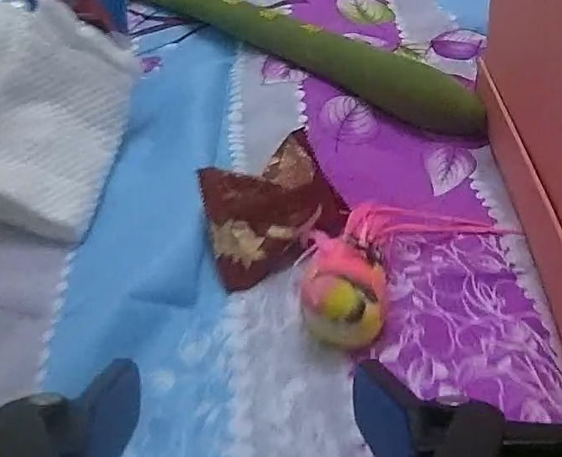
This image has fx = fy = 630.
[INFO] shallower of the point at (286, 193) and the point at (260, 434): The point at (260, 434).
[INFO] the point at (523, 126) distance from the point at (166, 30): 29.5 cm.
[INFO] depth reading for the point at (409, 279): 25.1 cm.
